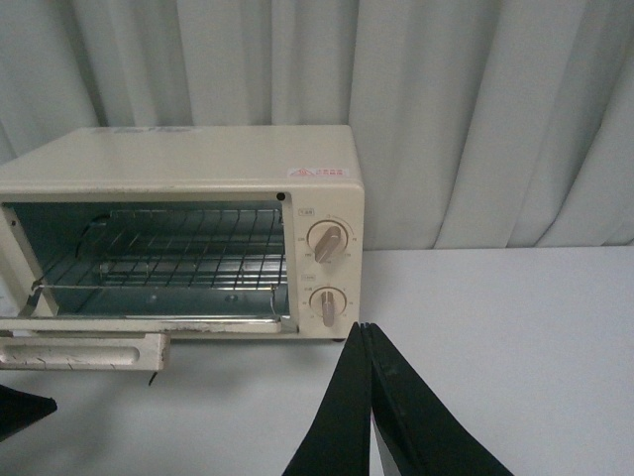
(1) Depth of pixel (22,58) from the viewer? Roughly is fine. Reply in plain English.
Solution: Seen from the camera, pixel (22,58) lies at a depth of 0.44 m.
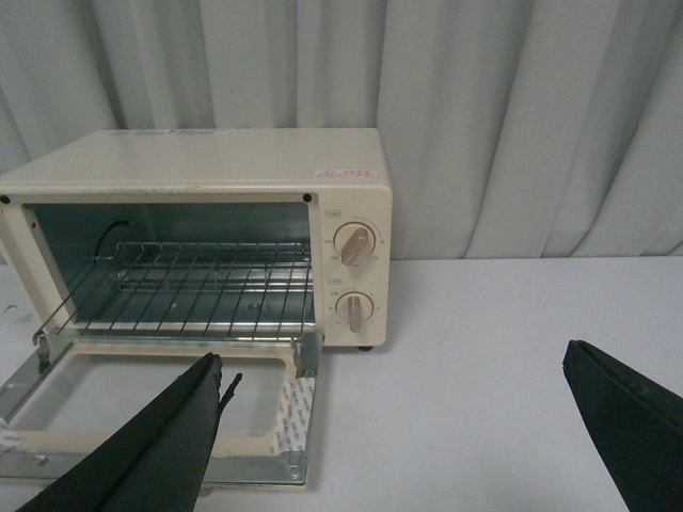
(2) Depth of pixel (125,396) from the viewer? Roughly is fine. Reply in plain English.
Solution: Seen from the camera, pixel (125,396) lies at a depth of 0.42 m.
